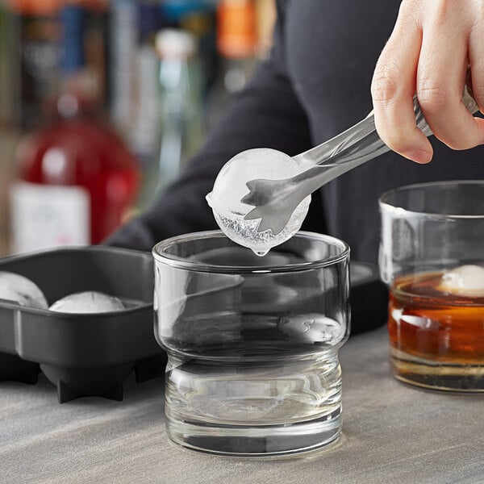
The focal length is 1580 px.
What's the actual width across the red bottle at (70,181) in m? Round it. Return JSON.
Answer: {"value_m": 0.1}
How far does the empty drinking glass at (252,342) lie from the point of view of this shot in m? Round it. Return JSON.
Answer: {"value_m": 0.7}
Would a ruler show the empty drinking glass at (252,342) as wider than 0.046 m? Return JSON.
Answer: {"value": true}
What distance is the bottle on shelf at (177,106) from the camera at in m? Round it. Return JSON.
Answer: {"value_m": 1.4}
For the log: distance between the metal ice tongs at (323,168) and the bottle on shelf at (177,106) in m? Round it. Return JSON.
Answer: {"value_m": 0.7}
